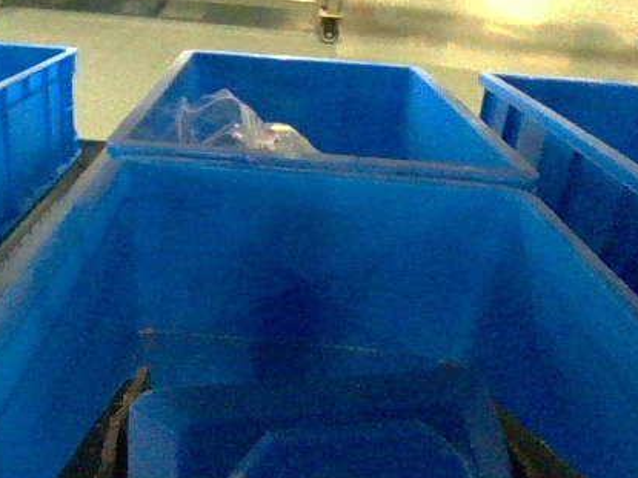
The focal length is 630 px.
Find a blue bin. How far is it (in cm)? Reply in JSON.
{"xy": [425, 139], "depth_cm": 77.0}
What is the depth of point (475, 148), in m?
0.60
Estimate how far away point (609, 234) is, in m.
0.55
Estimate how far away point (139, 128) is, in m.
0.55
